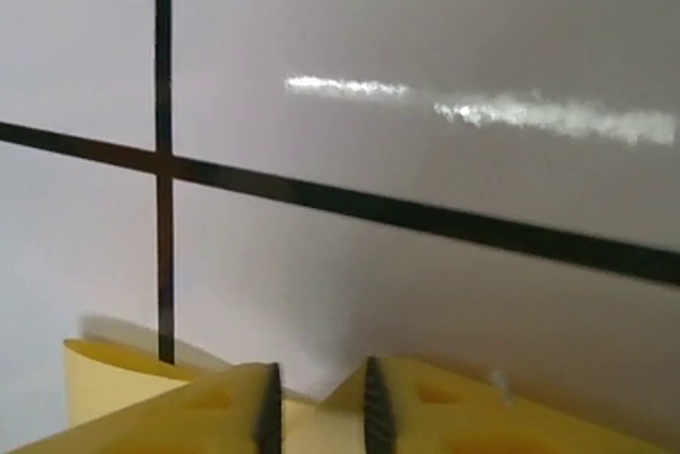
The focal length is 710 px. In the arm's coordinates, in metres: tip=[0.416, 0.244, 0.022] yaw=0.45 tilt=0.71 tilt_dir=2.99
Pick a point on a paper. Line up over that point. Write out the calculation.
Paper: at (116, 369)
Where the gripper would land: (355, 376)
Offset right in the image ≈ -0.050 m
Offset up in the image ≈ -0.011 m
Image right, in the arm's axes = (cos(yaw), sin(yaw)) = (cos(0.45), sin(0.45)) = (0.900, 0.435)
Image up, in the arm's axes = (-sin(yaw), cos(yaw)) = (-0.435, 0.900)
Move = offset right × image right + offset up × image up = -0.050 × (0.900, 0.435) + (-0.011) × (-0.435, 0.900) = (-0.040, -0.032) m
Goal = tip + move = (0.416, 0.244) + (-0.040, -0.032) = (0.376, 0.212) m
Distance to move = √((-0.040)² + (-0.032)²) = 0.051 m
Lined up before moving (within 0.02 m)? 0.051 ≥ 0.02, so no
